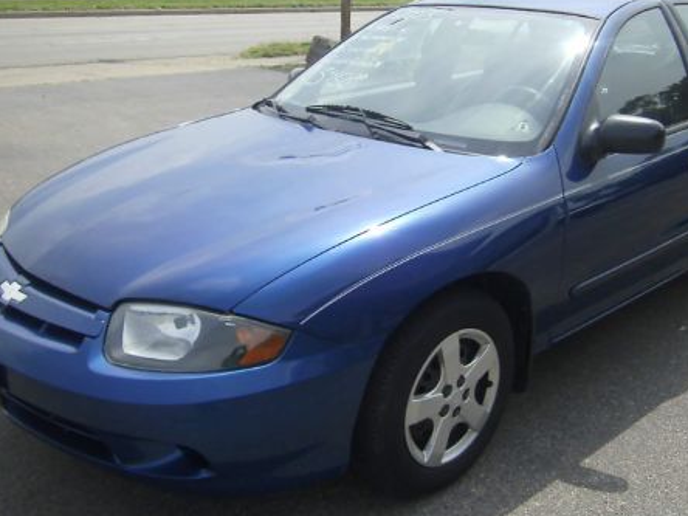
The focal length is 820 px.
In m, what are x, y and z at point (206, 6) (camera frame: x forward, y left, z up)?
(33.16, 5.48, 10.07)

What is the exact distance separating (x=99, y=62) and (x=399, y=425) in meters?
13.3

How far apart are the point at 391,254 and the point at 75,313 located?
0.90 metres

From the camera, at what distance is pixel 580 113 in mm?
3000

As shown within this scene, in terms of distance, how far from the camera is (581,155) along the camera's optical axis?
2956mm

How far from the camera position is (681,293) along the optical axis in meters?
4.38

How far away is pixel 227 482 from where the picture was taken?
2.26 m

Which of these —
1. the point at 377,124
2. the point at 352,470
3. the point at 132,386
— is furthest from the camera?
the point at 377,124

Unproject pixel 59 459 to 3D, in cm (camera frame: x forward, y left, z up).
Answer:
(290, 98, -70)

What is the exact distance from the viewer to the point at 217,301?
221 cm

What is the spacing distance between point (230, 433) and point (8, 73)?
11.7m

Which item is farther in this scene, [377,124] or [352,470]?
[377,124]

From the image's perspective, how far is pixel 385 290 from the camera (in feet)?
7.62

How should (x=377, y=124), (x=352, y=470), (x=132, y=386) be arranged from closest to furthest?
(x=132, y=386) < (x=352, y=470) < (x=377, y=124)

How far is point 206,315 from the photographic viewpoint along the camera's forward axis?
2.21m

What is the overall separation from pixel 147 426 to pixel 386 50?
7.32ft

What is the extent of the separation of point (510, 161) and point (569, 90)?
0.45 m

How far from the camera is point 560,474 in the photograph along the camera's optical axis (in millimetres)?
2801

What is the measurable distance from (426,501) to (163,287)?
1.12 meters

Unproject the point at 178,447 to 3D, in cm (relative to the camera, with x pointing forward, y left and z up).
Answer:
(219, 44, -50)

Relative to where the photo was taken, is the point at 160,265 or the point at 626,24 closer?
the point at 160,265

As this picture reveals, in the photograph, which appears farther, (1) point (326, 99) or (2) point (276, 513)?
(1) point (326, 99)

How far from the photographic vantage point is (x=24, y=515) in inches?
103
